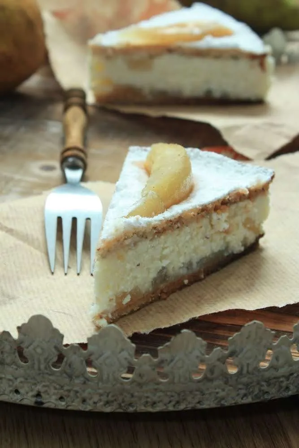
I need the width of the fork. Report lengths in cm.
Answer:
2.0
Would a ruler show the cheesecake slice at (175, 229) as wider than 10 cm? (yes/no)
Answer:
no
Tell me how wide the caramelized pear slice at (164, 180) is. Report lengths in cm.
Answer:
2.2
